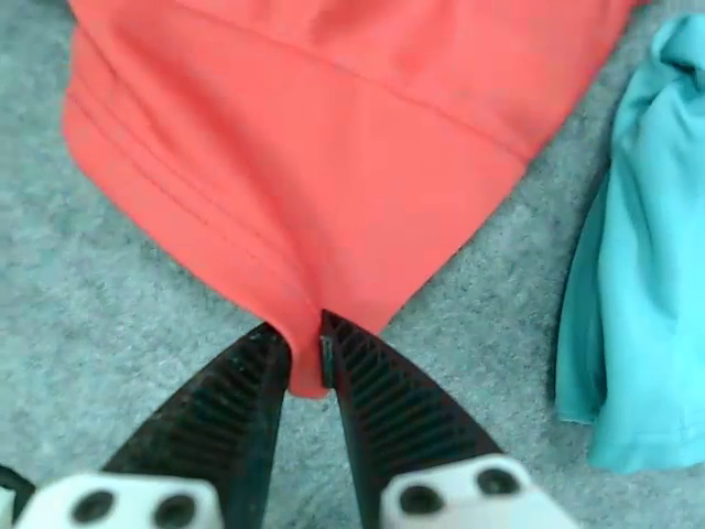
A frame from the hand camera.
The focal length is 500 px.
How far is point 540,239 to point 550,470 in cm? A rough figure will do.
11 cm
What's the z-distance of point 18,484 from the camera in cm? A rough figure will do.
17 cm
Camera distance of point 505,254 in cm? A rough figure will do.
19 cm
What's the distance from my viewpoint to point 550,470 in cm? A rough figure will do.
22 cm
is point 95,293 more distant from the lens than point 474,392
No
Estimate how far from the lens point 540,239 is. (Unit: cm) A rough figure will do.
20 cm
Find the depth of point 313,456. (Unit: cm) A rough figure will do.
20 cm
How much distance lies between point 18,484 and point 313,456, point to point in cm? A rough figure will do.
10 cm
